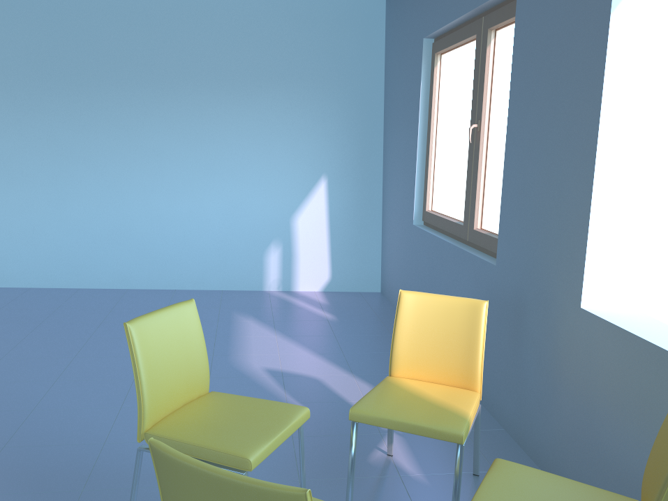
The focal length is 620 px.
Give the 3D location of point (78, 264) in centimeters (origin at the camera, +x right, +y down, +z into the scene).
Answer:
(-210, 11, 511)

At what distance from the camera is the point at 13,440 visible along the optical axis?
8.42ft

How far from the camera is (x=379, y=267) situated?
536 cm

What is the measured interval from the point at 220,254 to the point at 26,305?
1.51 m

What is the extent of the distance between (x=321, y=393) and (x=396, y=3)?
3.25 metres

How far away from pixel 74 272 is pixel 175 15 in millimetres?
2267

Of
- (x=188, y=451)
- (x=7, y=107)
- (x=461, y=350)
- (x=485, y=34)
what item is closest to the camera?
(x=188, y=451)

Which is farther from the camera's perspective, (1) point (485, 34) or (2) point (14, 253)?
(2) point (14, 253)

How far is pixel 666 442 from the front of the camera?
1457 millimetres

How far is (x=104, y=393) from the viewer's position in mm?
3066

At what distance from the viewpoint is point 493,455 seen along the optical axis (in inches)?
101

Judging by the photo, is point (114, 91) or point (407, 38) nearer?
point (407, 38)

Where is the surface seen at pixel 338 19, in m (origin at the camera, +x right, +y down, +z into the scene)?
(0.04, -1.95, 5.23)

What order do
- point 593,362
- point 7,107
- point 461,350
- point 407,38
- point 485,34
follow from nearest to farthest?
point 593,362, point 461,350, point 485,34, point 407,38, point 7,107

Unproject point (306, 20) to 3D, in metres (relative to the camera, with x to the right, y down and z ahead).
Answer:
(-0.23, -1.93, 5.19)

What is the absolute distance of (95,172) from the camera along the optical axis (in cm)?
499

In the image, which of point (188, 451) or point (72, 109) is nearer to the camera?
point (188, 451)

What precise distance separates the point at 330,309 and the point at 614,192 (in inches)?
114

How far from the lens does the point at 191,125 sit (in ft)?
16.7

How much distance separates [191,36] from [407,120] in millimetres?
1959

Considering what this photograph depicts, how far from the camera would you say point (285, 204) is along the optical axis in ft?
17.1

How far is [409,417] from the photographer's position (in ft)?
6.65

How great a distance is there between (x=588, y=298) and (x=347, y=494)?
1086 millimetres
